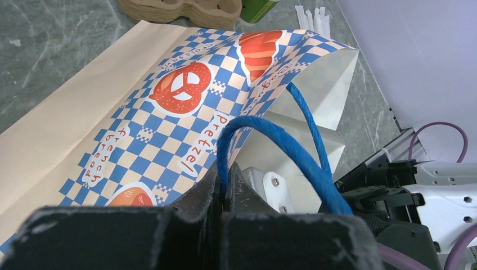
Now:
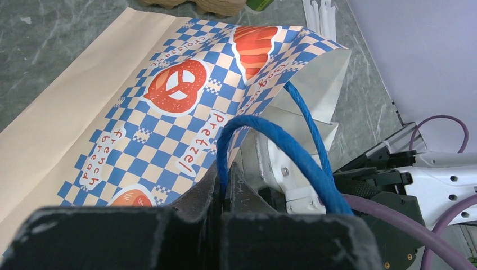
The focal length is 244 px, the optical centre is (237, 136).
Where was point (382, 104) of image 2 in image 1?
[380, 111]
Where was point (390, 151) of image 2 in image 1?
[390, 159]
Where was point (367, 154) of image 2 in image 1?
[366, 163]
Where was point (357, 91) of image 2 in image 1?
[354, 99]
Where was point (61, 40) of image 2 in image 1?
[52, 62]
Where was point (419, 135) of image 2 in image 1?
[418, 141]
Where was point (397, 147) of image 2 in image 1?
[397, 154]
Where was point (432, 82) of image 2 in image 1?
[429, 88]
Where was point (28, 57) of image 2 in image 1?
[18, 80]
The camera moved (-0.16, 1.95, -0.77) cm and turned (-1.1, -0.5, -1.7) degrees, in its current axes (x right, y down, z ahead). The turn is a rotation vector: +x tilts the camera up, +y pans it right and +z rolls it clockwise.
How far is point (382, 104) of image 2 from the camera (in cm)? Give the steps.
In image 1: (380, 111)
Lens distortion: small
Without the rotation = (380, 111) rotated by (1.1, 0.5, 1.7) degrees = (384, 110)
Shift in y = 110 - 104 = 6 px, too small to triangulate
Depth ≈ 69.5 cm
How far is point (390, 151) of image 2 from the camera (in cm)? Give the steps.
In image 1: (390, 159)
Lens distortion: small
Without the rotation = (390, 159) rotated by (1.1, 0.5, 1.7) degrees = (392, 159)
Shift in y = 159 - 151 = 8 px, too small to triangulate
Depth ≈ 65.8 cm
